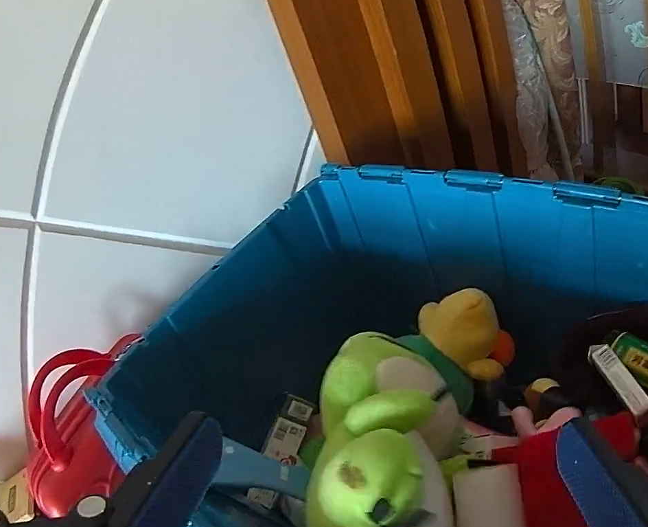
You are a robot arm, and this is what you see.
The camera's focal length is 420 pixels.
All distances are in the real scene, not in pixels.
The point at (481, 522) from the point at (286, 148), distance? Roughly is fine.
63 centimetres
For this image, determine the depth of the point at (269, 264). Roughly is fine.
51 centimetres
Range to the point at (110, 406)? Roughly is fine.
33 centimetres
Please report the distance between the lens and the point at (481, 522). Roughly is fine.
21 centimetres
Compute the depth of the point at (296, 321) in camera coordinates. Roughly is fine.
54 centimetres
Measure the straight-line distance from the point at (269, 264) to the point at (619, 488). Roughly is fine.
47 centimetres
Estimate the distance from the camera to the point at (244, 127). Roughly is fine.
65 centimetres
